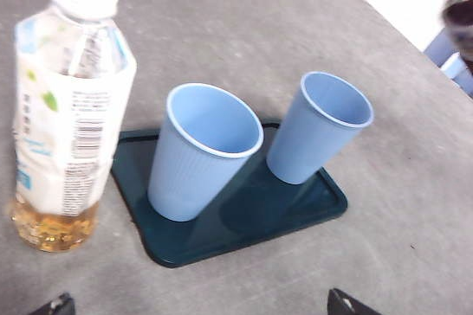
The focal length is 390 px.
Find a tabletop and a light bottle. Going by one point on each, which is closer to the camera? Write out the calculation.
Tabletop: pixel (248, 311), depth ~ 35.2 cm
Light bottle: pixel (69, 130), depth ~ 22.0 cm
Compare the depths: 22.0 < 35.2
Closer to the camera: light bottle
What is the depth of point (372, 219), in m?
0.491
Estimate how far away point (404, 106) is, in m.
0.713
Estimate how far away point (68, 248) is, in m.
0.321
